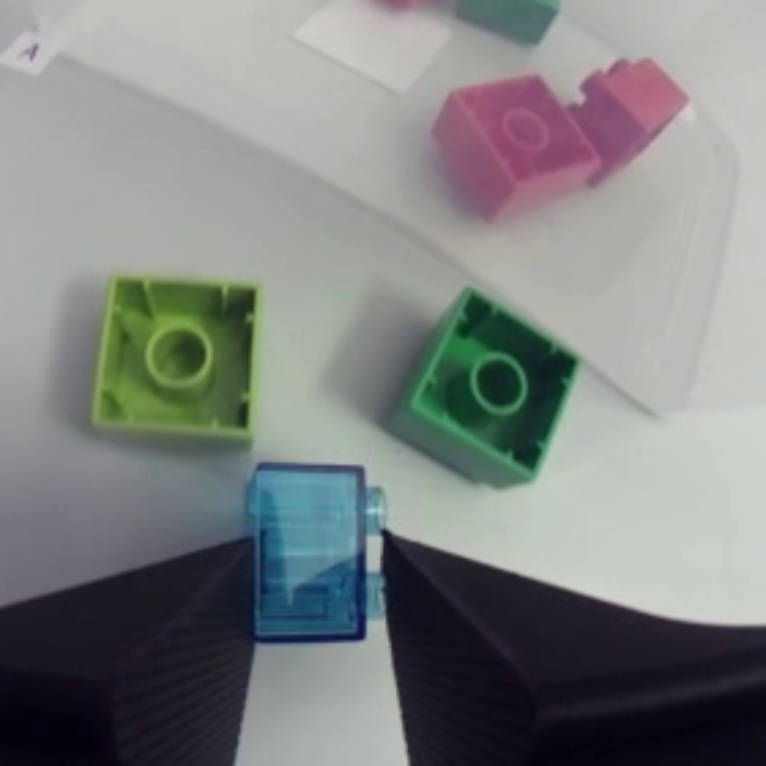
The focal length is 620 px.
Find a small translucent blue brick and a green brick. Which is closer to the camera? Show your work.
Small translucent blue brick: pixel (313, 534), depth ≈ 10.5 cm
Green brick: pixel (485, 387), depth ≈ 13.5 cm
Depths: 10.5 < 13.5
Closer: small translucent blue brick
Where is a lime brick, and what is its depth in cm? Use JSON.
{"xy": [176, 357], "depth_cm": 12.5}
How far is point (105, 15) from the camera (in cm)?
16.4
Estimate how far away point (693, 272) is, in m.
0.175
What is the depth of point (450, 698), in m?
0.064
